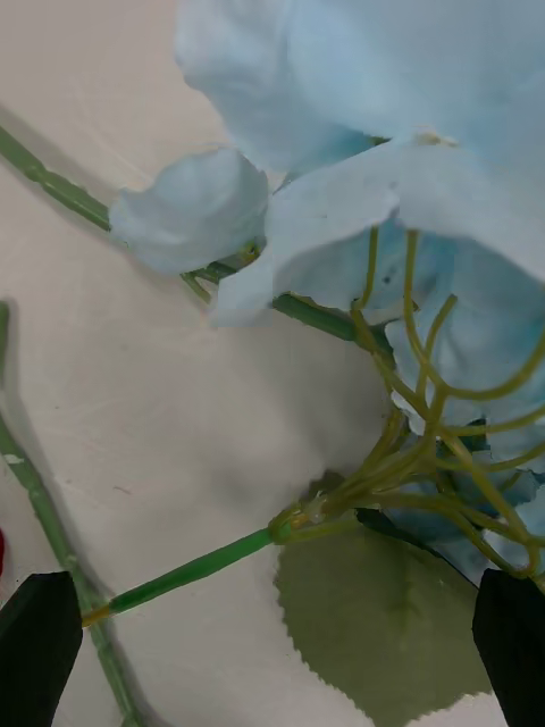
Q: Where along the depth axis is the leaf seen at [365, 625], counting from the camera in cm?
A: around 15.2 centimeters
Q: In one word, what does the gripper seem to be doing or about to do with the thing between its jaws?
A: Grasping
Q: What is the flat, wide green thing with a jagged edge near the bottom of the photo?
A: An artificial leaf
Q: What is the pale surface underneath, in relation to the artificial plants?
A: The artificial plants are lying on top of the pale surface.
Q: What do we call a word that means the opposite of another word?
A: A word that means the opposite of another word is called an antonym.
Q: Checking: how far is pixel [298, 471] from my camera right now in cm?
A: around 14.3 centimeters
